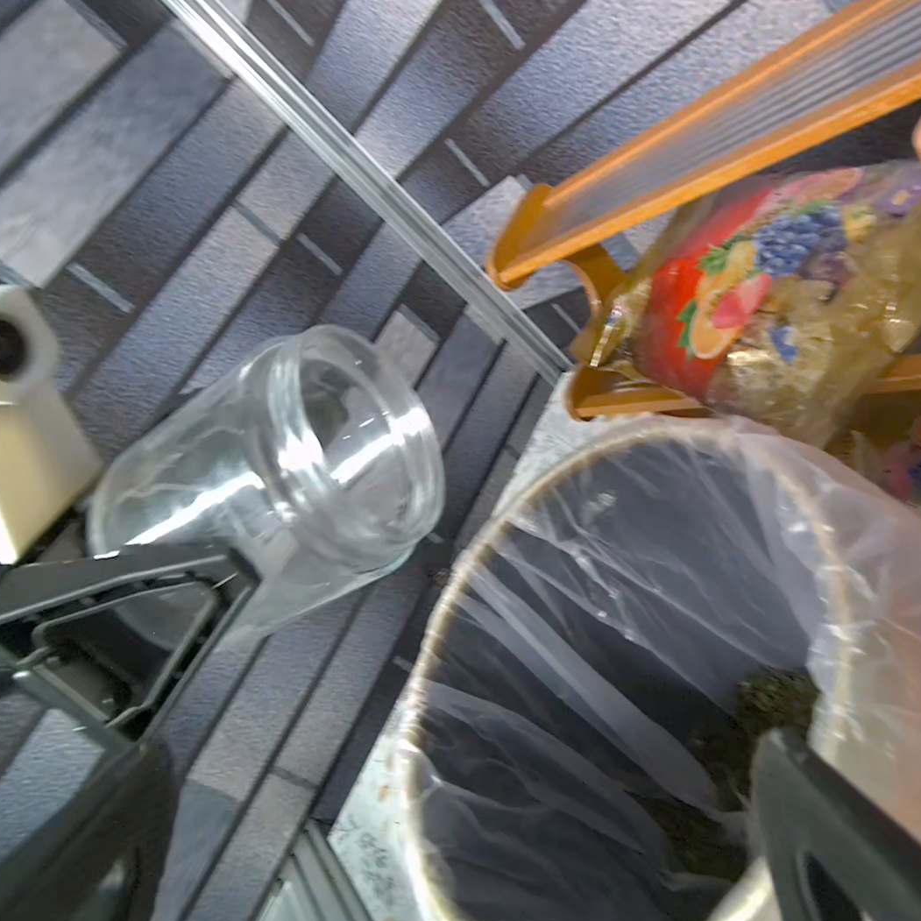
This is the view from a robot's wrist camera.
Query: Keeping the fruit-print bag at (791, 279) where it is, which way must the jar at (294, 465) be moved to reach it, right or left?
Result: right
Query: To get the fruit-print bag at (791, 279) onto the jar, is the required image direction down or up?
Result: down
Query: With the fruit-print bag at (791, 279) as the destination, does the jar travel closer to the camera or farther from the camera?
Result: farther
